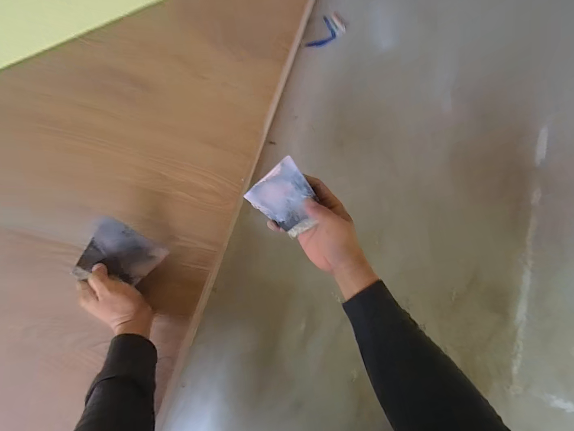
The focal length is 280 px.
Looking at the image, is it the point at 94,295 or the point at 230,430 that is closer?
the point at 94,295

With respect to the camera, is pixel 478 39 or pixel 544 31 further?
pixel 544 31

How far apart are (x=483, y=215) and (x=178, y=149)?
65.6 cm

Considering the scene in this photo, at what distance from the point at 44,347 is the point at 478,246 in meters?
0.85

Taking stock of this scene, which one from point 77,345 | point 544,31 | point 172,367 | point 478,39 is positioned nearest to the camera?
point 172,367

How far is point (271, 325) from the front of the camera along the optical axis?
0.56 m

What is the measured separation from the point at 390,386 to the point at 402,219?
0.35m

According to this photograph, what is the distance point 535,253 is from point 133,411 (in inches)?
30.47

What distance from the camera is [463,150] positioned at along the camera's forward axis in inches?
24.44

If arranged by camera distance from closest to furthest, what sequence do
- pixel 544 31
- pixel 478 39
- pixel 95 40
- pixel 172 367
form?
pixel 172 367
pixel 95 40
pixel 478 39
pixel 544 31

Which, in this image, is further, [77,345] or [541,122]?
[541,122]

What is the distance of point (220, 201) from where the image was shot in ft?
1.70

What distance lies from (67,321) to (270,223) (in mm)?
415

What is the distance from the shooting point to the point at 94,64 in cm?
54.2

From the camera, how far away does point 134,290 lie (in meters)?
0.42

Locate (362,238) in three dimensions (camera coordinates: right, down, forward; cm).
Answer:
(16.6, 5.0, 61.6)

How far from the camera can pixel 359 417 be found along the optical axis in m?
0.53

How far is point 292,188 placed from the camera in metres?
0.38

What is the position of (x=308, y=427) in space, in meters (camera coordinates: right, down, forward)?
(0.041, 0.402, 0.530)

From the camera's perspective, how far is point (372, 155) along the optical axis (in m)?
0.64

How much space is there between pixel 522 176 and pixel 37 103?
99.4 centimetres

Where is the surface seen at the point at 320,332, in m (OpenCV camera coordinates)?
(0.068, 0.236, 0.565)

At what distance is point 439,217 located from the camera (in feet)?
2.01
